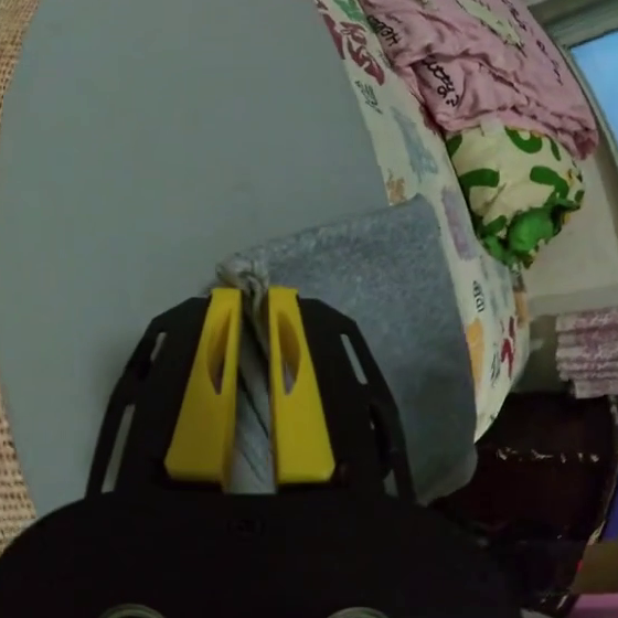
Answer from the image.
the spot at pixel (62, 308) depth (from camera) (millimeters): 175
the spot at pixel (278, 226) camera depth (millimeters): 316
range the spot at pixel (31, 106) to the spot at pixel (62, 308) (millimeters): 184
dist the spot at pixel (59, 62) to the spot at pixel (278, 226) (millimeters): 288
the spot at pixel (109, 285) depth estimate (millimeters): 201
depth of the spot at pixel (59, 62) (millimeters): 166
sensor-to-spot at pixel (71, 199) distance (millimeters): 182
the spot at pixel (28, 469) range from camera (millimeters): 143
